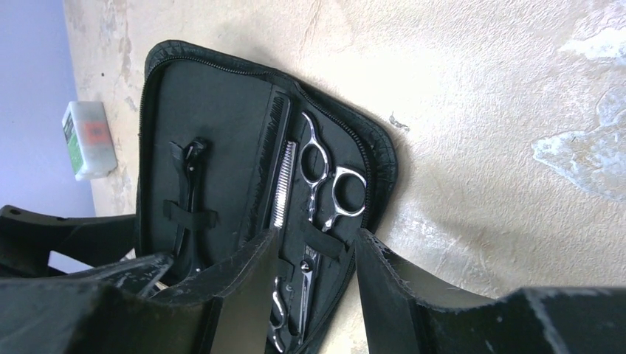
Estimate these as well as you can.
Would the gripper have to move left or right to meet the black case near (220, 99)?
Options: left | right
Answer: left
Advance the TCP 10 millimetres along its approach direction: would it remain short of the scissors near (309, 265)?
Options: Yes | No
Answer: Yes
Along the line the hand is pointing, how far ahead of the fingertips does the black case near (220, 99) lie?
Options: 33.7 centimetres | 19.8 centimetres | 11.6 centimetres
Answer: 11.6 centimetres
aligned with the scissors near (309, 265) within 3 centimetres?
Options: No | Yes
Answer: No
